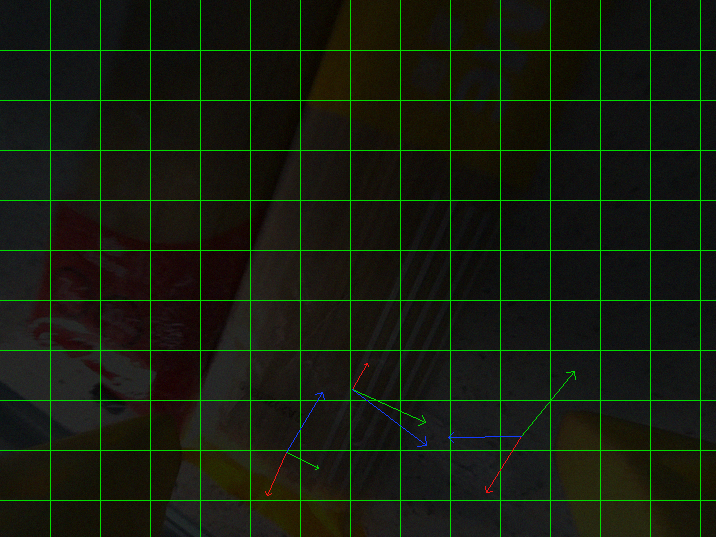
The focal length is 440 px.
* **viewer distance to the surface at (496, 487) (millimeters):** 167
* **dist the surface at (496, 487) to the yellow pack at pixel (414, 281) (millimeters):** 91
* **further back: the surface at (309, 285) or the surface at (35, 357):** surface at (35, 357)
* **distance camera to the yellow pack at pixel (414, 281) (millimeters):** 139
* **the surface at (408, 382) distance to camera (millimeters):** 145
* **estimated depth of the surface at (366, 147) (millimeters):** 139
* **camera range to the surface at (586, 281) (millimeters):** 152
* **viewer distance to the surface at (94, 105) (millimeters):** 194
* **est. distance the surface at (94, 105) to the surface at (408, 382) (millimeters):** 181
